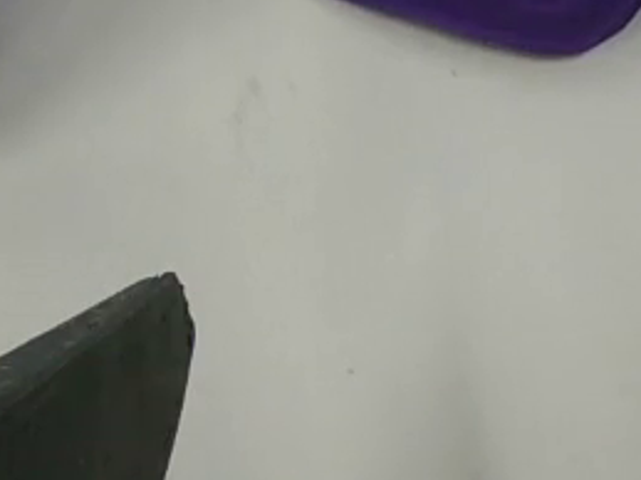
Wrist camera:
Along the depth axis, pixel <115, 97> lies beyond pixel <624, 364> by 5.5 cm.
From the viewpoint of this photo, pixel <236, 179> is 37.3 cm away.
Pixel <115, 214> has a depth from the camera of 36.5 cm.
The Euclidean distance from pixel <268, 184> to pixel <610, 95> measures 13.4 cm.
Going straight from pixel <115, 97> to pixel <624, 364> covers 19.9 cm.
